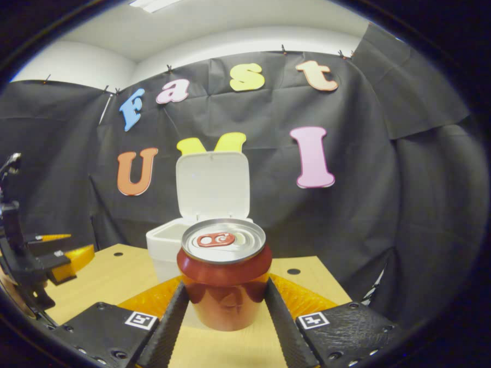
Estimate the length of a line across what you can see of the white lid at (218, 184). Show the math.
Physical size ≈ 19.9 cm
Edges: (177, 187), (249, 183)
Apparent size = √((249 - 177)² + (187 - 183)²) = 72 px
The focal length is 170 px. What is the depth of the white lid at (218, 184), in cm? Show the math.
Distance from the camera = focal length × physical size / apparent size = 170 × 19.9 / 72 = 47.0 cm
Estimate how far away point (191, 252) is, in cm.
9.8
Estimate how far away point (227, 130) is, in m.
0.791
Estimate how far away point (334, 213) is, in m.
0.671
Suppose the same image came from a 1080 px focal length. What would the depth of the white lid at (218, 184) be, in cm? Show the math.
Distance from the camera = focal length × physical size / apparent size = 1080 × 19.9 / 72 = 298.5 cm
